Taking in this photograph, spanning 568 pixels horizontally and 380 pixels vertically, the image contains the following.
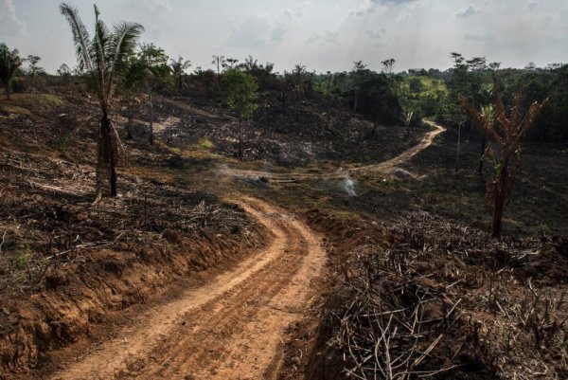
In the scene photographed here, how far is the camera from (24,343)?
26.3 ft

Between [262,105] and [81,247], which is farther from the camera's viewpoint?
[262,105]

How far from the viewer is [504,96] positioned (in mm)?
62312

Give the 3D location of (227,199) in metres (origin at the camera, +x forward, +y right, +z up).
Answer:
(24.31, -3.23, -0.54)

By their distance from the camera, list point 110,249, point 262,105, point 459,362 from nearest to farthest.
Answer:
point 459,362, point 110,249, point 262,105

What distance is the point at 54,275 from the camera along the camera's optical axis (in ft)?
31.3

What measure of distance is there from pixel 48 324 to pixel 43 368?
0.88 meters

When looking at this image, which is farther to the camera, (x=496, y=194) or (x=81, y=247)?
(x=496, y=194)

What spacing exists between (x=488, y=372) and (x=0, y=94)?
46.5 meters

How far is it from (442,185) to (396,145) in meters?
18.2

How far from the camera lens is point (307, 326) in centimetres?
1062

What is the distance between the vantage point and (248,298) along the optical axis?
1201 cm

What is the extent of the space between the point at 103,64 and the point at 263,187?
1513 centimetres

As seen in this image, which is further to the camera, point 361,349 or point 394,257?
point 394,257

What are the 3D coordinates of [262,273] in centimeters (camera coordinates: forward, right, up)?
(1410, -71, -277)

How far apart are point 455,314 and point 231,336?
5.10 m

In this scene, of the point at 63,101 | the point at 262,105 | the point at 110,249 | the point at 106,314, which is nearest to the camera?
the point at 106,314

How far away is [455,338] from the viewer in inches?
262

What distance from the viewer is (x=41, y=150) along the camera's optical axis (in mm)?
26188

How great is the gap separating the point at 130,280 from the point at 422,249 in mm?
9337

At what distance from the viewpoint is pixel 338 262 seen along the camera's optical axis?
15633 mm

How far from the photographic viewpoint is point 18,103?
3594cm

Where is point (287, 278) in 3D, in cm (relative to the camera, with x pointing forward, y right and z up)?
(1402, 11, -291)
